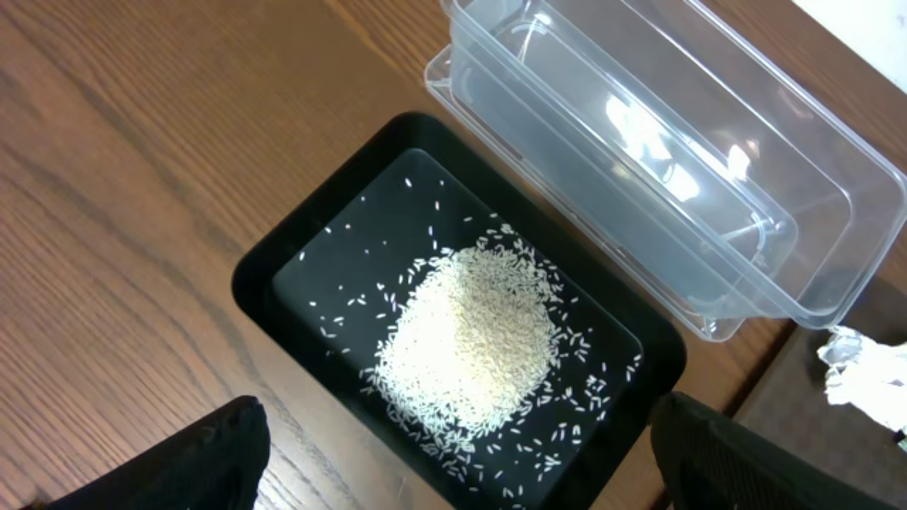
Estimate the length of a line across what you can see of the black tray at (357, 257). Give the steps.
Actual size ~ 28.7 cm
Edges: (316, 191), (617, 465)
Size in the image = sqrt((617 - 316)**2 + (465 - 191)**2) = 407 px
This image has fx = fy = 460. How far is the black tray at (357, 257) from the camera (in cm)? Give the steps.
Depth = focal length * actual size / size in the image = 460 * 28.7 / 407 = 32.4 cm
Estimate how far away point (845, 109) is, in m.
0.438
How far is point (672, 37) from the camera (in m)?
0.341
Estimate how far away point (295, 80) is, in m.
0.372
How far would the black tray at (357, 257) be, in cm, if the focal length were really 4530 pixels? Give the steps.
Depth = focal length * actual size / size in the image = 4530 * 28.7 / 407 = 319.4 cm
